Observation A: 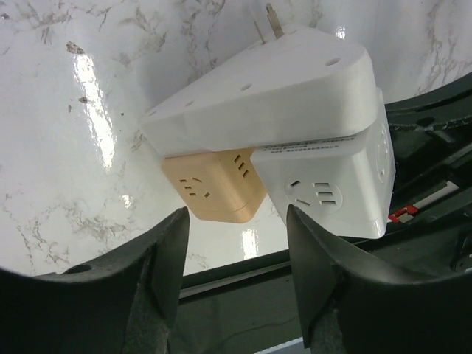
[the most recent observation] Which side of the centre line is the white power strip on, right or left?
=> right
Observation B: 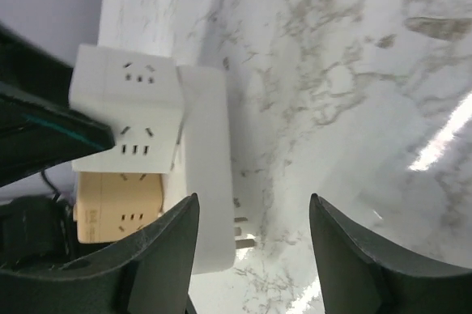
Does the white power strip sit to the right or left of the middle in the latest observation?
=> left
